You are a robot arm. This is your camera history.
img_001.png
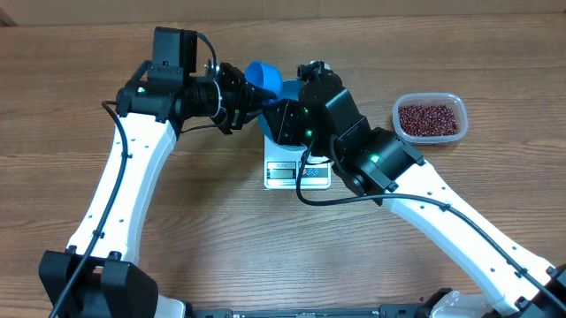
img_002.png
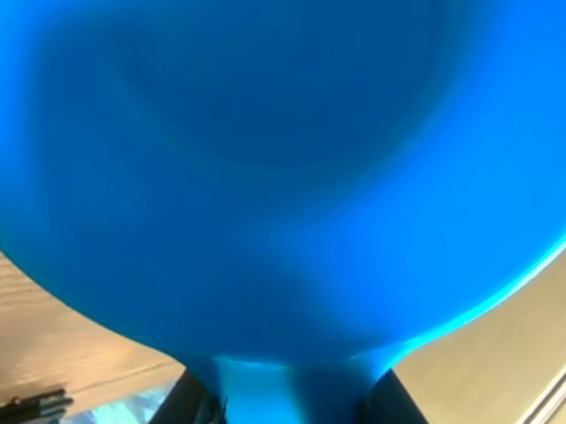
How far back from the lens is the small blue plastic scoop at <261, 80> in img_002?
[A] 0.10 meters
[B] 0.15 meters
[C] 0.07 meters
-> A
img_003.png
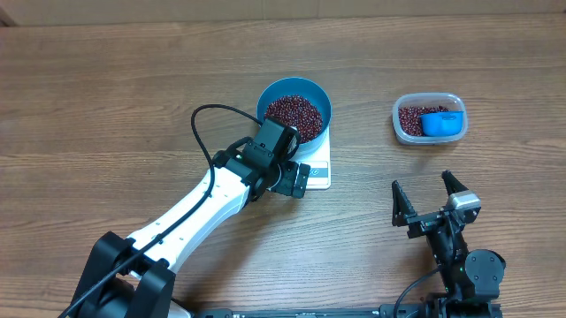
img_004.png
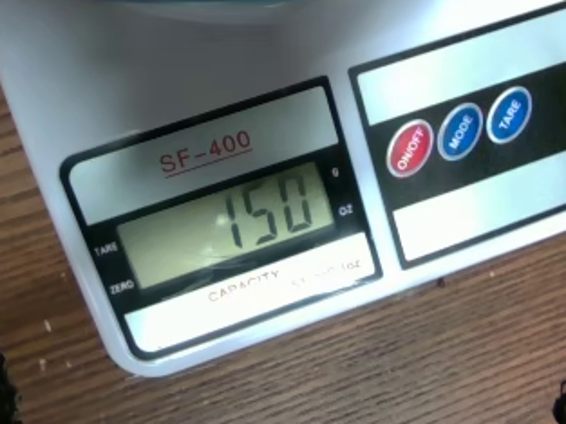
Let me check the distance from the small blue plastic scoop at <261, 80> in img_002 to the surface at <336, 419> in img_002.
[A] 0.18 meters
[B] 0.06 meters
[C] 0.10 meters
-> B
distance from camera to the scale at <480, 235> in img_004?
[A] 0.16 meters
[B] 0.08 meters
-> A
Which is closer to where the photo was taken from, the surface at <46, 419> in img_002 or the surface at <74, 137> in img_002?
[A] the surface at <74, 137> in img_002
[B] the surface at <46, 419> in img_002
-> A
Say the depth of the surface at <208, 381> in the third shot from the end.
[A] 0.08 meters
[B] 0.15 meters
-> A
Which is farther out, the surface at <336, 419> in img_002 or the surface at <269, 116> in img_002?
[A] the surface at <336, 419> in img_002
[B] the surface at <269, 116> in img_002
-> B
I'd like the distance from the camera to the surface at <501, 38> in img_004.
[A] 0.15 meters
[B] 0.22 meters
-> A
